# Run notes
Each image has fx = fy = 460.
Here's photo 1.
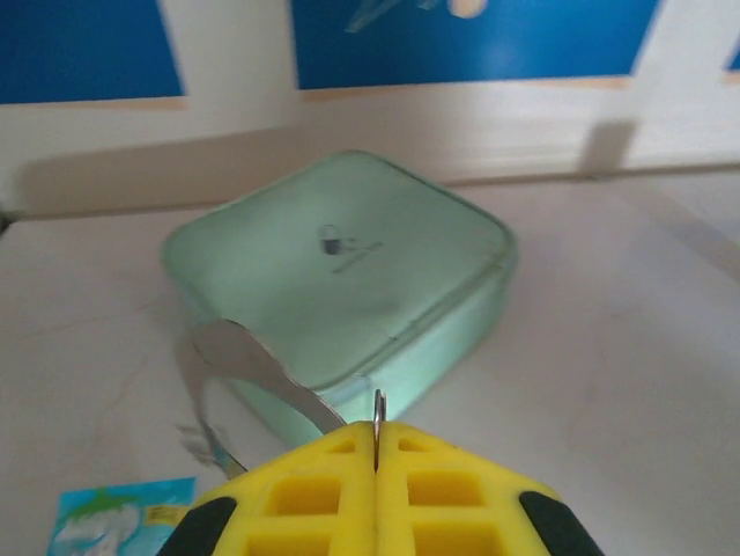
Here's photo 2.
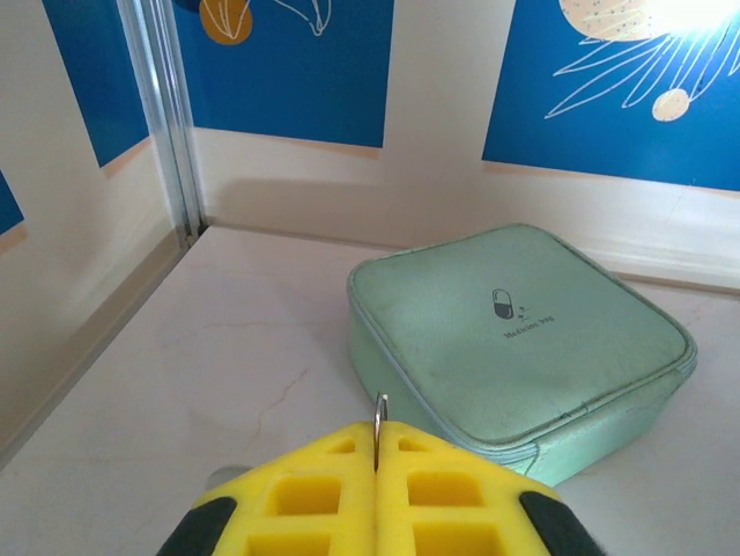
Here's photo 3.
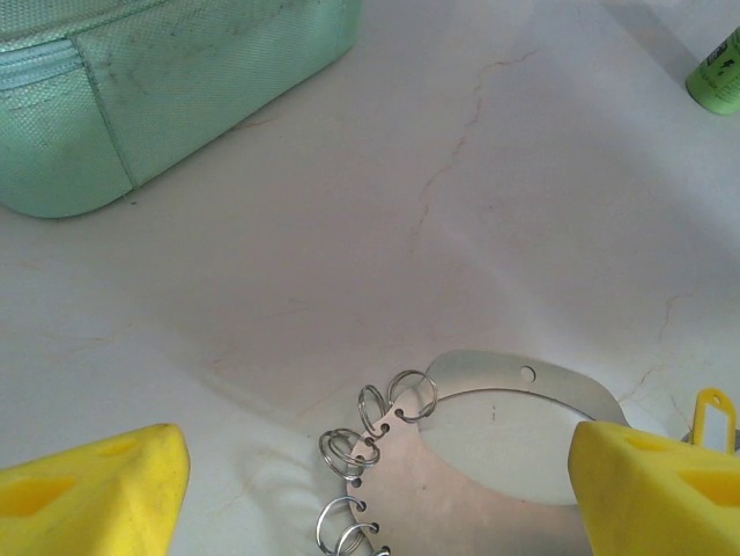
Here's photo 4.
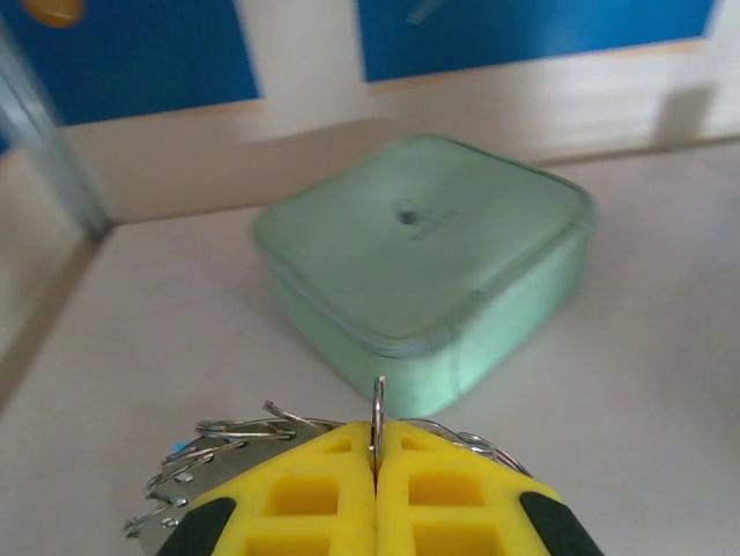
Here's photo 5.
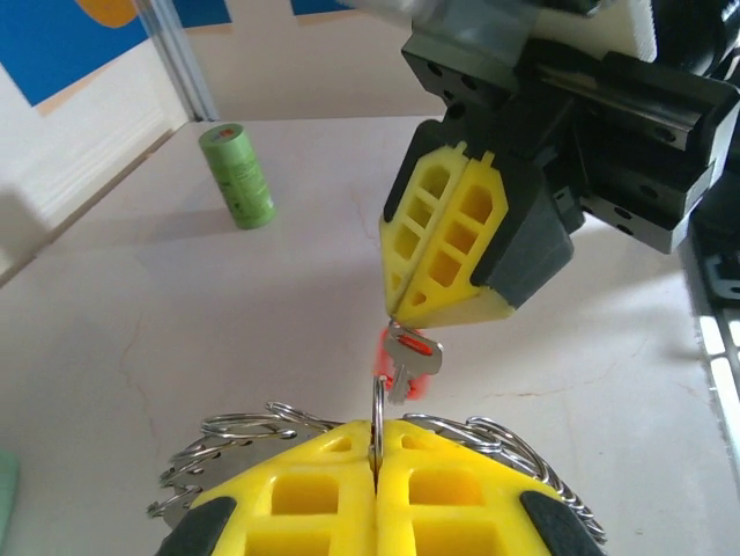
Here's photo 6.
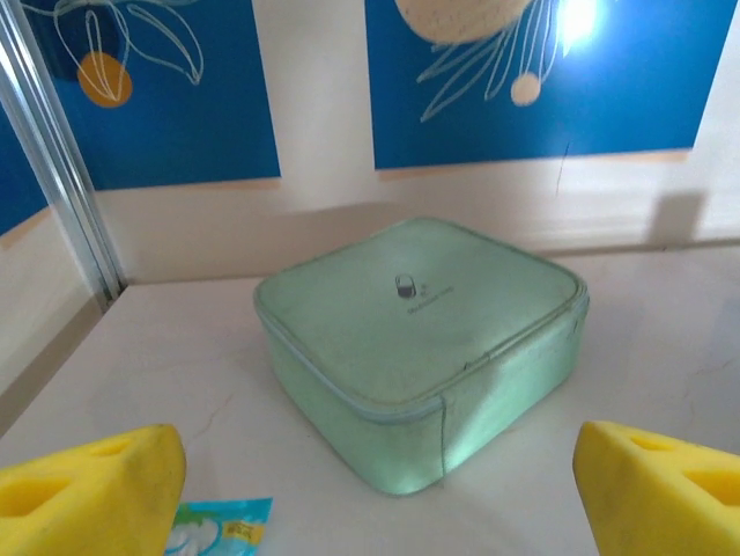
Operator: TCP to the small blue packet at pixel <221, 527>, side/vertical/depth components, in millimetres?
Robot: 105 mm left, 215 mm down and 133 mm forward to reach the small blue packet at pixel <221, 527>.
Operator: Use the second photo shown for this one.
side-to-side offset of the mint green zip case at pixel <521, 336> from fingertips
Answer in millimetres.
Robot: Best guess: 122 mm right.
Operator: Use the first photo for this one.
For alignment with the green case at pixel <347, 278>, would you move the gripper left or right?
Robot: Easy: left.
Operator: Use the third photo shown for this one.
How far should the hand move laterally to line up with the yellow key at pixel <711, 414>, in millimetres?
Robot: That's 189 mm right.
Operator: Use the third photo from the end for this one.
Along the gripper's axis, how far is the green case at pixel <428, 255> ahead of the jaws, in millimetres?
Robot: About 265 mm, forward only.
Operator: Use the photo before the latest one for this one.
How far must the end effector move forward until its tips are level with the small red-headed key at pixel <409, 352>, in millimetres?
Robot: Roughly 75 mm.
